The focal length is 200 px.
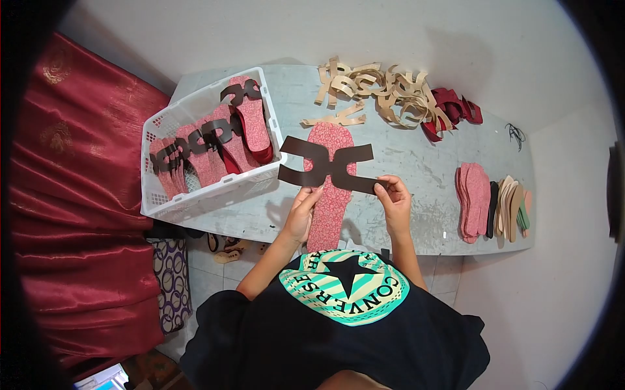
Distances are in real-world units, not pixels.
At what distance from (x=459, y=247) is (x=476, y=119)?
563mm

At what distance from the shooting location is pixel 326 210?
13.75 inches

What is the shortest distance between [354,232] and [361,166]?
21.1 centimetres

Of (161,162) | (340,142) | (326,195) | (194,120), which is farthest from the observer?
(194,120)

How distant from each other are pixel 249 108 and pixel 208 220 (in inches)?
14.89

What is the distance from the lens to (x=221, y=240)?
1.262 m

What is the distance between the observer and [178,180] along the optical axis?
1.814ft

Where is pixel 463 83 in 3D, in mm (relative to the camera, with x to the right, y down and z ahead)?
(619, -463, 583)

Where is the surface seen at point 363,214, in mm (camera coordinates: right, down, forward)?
(144, 66, 609)

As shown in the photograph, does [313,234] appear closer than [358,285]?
No

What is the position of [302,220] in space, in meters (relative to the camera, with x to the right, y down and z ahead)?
(-0.024, 0.044, 0.319)

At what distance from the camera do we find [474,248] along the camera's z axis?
584 millimetres

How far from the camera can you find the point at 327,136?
1.003 ft

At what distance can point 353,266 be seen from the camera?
0.282 metres

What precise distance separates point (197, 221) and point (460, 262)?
1817 millimetres

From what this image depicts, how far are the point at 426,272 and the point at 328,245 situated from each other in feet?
4.346

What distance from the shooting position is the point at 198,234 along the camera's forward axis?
1240mm

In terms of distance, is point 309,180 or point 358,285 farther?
point 309,180

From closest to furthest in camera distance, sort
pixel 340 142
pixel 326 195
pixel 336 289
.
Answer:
1. pixel 336 289
2. pixel 340 142
3. pixel 326 195

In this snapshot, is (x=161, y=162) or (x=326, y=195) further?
(x=161, y=162)

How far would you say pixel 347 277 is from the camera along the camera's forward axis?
0.260m

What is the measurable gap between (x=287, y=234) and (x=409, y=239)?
22.2 cm

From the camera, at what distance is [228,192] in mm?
602
